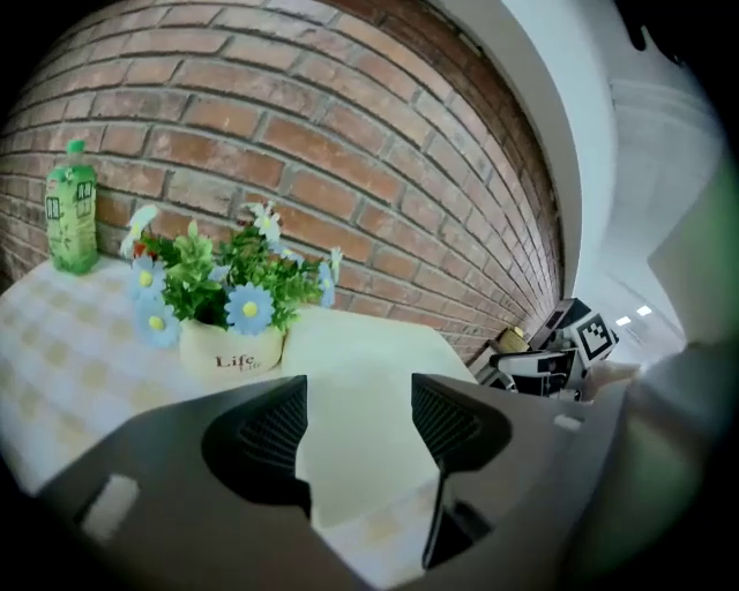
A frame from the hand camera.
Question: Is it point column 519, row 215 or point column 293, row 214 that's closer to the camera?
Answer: Point column 293, row 214

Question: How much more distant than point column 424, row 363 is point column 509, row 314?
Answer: Approx. 542 mm

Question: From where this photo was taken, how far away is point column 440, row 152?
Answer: Approx. 261 mm

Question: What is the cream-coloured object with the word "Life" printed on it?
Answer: A flower pot

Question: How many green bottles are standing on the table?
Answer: One

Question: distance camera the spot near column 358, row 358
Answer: Approx. 209 mm

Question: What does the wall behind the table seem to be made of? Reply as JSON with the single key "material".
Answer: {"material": "brick"}

